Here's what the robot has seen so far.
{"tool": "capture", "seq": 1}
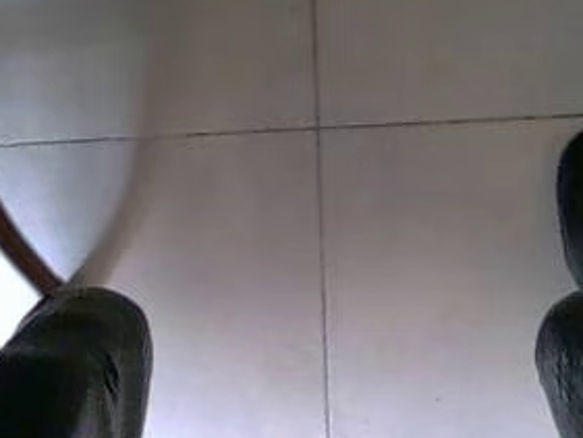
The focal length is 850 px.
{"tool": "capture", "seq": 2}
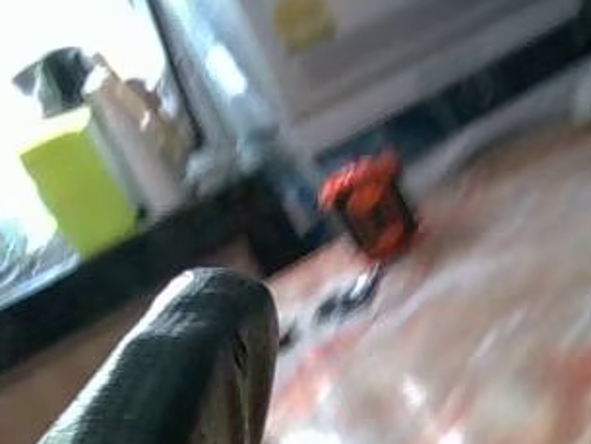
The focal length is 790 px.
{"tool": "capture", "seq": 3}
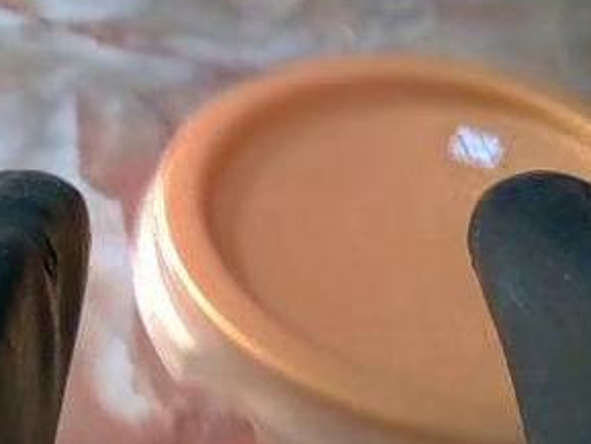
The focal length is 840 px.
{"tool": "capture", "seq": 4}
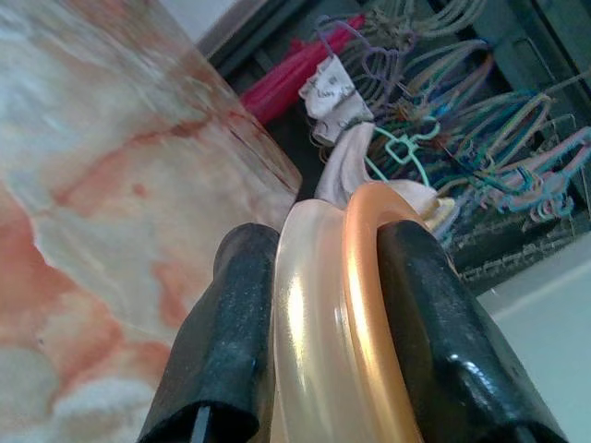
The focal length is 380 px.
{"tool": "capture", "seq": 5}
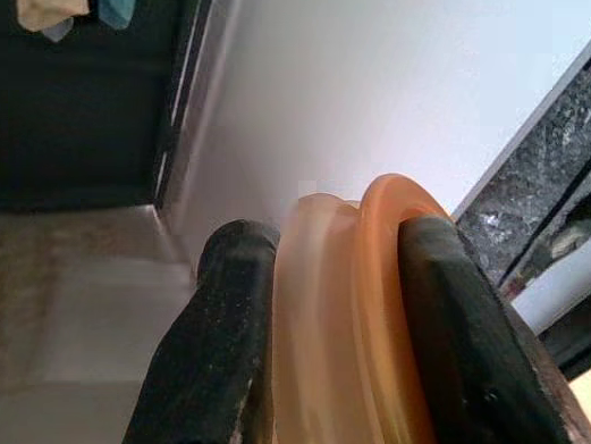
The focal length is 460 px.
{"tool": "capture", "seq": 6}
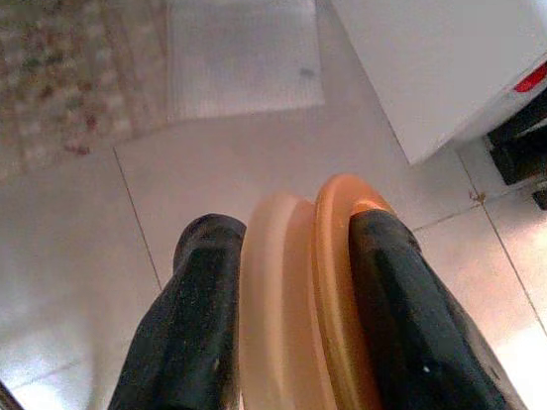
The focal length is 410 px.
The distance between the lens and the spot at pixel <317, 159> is 73.7 cm.
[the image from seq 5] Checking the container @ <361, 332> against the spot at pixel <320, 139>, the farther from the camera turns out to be the spot at pixel <320, 139>.
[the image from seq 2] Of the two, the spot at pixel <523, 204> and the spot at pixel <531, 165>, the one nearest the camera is the spot at pixel <523, 204>.
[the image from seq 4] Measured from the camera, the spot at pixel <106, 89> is 28.3 cm away.
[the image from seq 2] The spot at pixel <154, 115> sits 137.0 cm from the camera.
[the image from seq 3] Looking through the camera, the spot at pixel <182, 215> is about 18.5 cm away.
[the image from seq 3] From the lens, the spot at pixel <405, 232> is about 20.3 cm away.
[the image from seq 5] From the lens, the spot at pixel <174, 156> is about 115.0 cm away.
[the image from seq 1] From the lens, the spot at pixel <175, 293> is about 71.5 cm away.
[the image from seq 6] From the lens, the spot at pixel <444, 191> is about 72.3 cm away.
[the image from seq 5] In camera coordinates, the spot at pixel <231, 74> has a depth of 89.5 cm.
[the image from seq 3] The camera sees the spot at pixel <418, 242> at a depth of 20.1 cm.
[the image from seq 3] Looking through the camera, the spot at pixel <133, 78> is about 33.6 cm away.
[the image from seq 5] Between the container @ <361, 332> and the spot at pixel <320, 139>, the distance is 63.7 cm.
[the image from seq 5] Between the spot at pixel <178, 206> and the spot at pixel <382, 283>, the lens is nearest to the spot at pixel <382, 283>.
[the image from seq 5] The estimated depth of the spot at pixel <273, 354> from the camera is 7.0 cm.
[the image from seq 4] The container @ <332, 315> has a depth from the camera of 7.1 cm.
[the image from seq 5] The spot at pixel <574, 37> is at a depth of 38.5 cm.
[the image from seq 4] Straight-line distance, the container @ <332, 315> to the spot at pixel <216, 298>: 2.2 cm.
